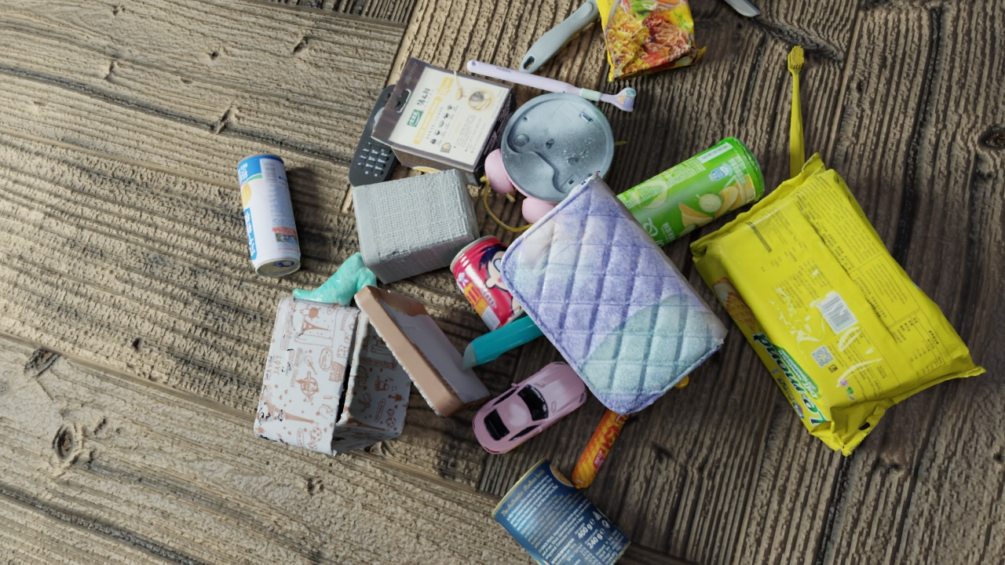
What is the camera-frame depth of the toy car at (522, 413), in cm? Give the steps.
Edges: (478, 441), (578, 375)
Physical size parallel to the image plane ≈ 12.0 cm
Size in the image = √((578 - 478)² + (441 - 375)²) = 120 px
Focal length ≈ 720 px
Distance = focal length × physical size / size in the image = 720 × 12.0 / 120 = 72.0 cm
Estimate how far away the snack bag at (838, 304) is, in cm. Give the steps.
Edges: (755, 203), (899, 402)
Physical size parallel to the image plane ≈ 22.9 cm
Size in the image = √((899 - 755)² + (402 - 203)²) = 246 px
Distance = focal length × physical size / size in the image = 720 × 22.9 / 246 = 67.0 cm
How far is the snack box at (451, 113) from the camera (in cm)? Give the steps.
Edges: (385, 105), (500, 139)
Physical size parallel to the image plane ≈ 13.5 cm
Size in the image = √((500 - 385)² + (139 - 105)²) = 120 px
Distance = focal length × physical size / size in the image = 720 × 13.5 / 120 = 81.0 cm
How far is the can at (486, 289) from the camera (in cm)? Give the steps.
Edges: (470, 242), (509, 322)
Physical size parallel to the image plane ≈ 9.2 cm
Size in the image = √((509 - 470)² + (322 - 242)²) = 89 px
Distance = focal length × physical size / size in the image = 720 × 9.2 / 89 = 74.4 cm
